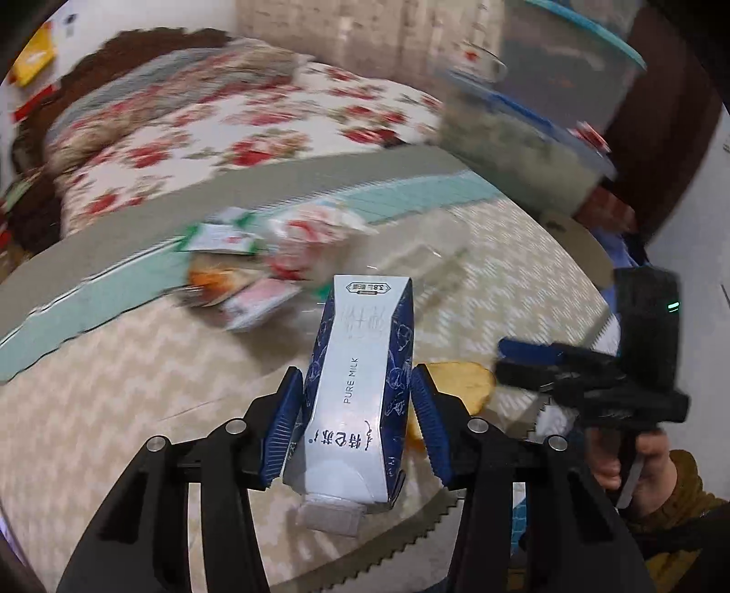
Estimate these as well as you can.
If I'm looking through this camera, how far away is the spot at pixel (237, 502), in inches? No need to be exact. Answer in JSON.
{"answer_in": 2}
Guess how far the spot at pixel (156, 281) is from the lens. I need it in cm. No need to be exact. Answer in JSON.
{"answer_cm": 24}
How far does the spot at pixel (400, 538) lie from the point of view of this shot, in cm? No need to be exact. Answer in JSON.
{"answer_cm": 15}
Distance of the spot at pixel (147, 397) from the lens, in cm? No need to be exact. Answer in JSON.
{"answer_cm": 18}
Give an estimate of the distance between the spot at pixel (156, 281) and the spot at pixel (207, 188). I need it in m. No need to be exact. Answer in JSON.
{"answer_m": 0.20}
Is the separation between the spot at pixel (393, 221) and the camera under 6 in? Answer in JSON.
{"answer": false}
